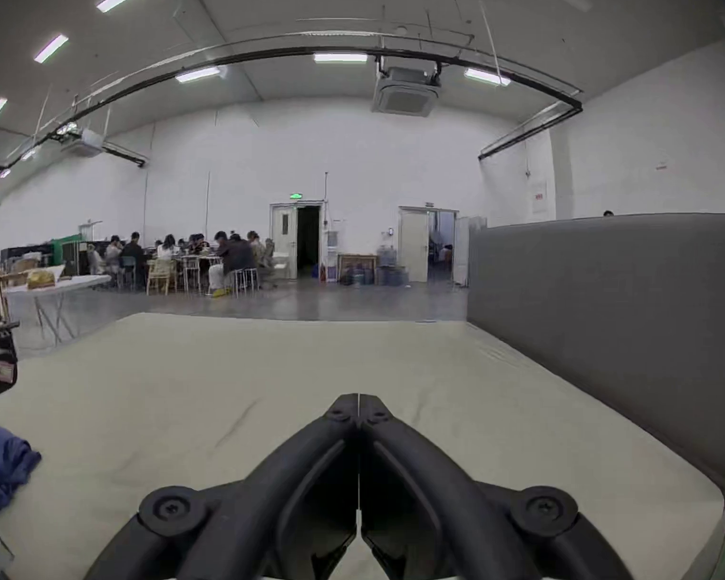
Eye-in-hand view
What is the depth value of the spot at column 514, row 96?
around 5.58 m
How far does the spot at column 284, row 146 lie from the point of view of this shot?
around 6.77 m
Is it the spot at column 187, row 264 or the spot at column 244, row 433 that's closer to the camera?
the spot at column 244, row 433
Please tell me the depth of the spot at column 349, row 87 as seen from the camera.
around 6.13 m
